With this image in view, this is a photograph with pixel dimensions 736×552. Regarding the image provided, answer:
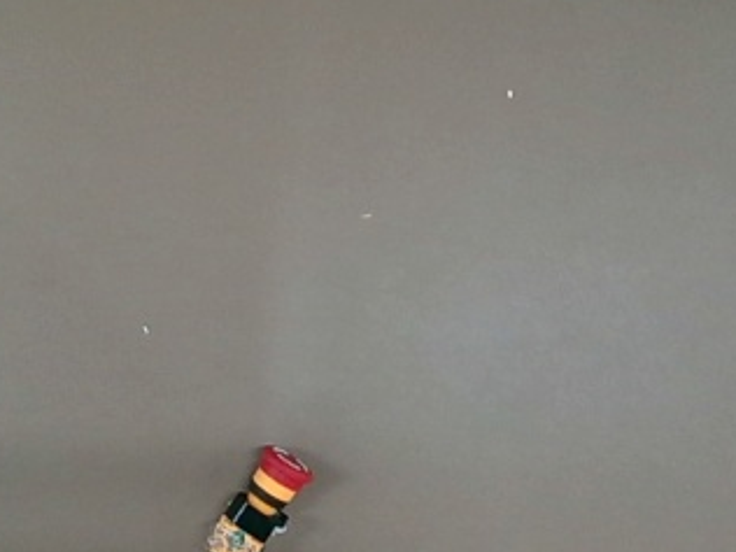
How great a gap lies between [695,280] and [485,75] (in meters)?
0.20

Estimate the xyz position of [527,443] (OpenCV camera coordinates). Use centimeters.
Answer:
(10.7, 11.3, 59.6)

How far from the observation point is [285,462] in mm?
569

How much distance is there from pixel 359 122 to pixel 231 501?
0.27 meters

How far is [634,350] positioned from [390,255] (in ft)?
0.58

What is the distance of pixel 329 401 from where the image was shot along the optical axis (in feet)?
1.97

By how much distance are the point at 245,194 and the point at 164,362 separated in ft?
0.41

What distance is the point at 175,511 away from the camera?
59.3 centimetres

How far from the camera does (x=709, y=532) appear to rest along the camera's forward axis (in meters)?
0.59

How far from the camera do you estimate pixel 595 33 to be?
631 millimetres

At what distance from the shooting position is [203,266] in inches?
24.16

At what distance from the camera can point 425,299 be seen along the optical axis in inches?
23.98

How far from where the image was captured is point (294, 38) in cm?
63.3

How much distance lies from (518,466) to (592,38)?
29.6 centimetres

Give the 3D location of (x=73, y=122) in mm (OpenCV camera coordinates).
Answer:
(-200, -103, 627)

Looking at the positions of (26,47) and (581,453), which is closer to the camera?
(581,453)

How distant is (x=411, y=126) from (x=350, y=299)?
0.12 metres

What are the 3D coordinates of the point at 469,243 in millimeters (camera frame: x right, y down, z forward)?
(68, -21, 614)

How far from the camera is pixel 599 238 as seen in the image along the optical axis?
2.011 feet
